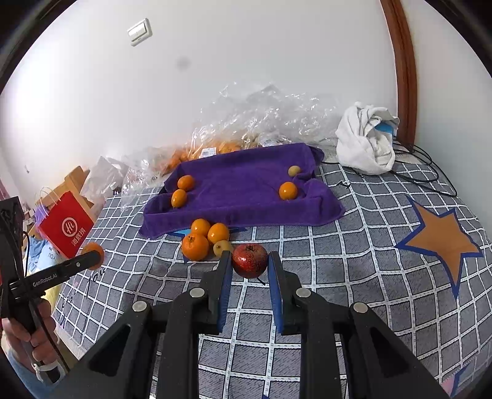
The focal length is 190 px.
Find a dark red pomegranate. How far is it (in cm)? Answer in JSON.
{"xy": [250, 260], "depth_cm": 10.8}
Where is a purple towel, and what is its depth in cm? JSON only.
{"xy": [243, 187], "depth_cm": 38.3}
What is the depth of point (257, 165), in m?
0.437
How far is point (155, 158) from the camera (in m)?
0.509
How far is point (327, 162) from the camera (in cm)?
39.3
